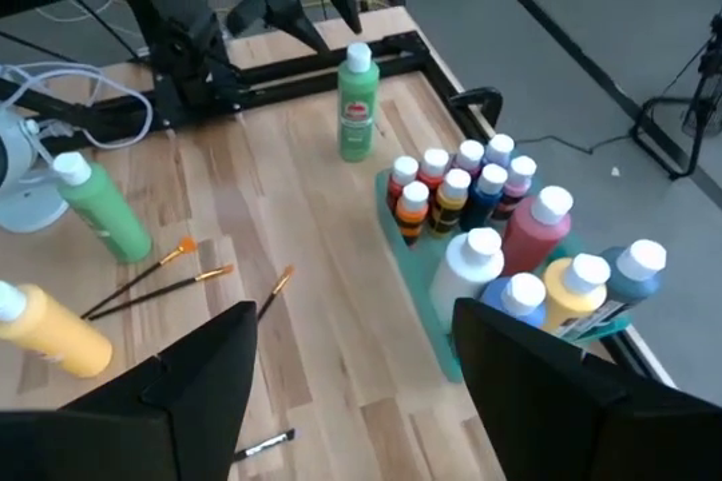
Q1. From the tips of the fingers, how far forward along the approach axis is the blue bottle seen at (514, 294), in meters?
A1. 0.197

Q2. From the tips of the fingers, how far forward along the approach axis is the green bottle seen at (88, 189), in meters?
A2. 0.323

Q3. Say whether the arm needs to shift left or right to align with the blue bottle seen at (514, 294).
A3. right

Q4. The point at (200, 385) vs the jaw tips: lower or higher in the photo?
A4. lower

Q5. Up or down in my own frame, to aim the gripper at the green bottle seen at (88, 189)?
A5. down

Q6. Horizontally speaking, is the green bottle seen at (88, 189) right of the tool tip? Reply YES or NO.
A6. NO

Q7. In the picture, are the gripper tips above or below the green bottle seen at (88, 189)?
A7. below

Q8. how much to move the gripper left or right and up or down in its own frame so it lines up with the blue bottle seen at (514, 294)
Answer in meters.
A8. right by 0.134, down by 0.098

